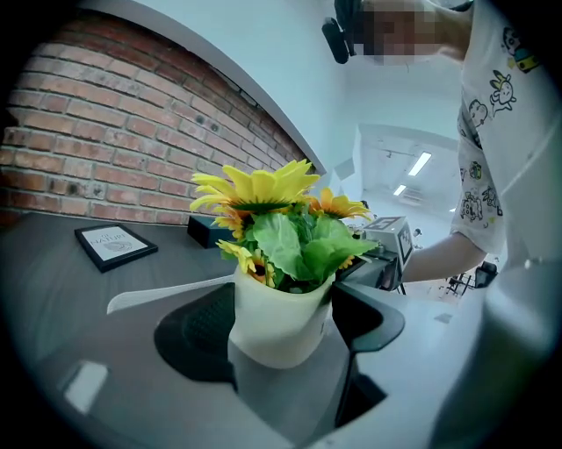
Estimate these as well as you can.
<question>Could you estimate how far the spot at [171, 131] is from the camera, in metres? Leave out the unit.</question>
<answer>0.333</answer>
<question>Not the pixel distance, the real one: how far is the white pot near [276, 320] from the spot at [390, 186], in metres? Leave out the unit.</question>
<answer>5.981</answer>
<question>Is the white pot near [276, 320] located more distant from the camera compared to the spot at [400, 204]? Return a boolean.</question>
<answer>false</answer>
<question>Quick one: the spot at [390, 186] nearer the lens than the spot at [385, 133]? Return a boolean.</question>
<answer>false</answer>
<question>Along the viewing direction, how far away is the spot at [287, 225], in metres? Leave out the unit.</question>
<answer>0.100</answer>
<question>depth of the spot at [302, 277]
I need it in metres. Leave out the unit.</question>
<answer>0.094</answer>
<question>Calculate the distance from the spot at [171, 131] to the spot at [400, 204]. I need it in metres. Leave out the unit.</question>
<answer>6.813</answer>
